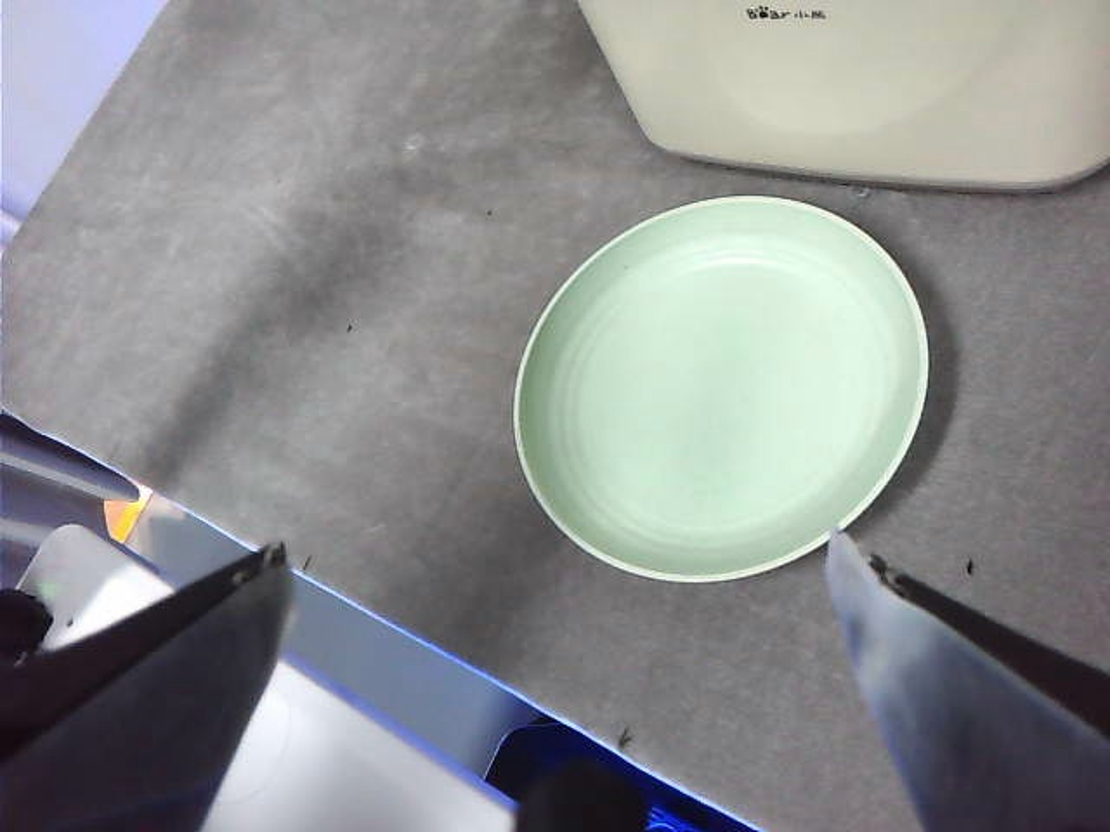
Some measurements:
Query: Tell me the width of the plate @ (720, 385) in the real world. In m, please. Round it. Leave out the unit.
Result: 0.20
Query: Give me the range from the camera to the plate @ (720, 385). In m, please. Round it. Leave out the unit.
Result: 0.38
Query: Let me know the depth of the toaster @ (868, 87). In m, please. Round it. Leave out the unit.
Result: 0.32
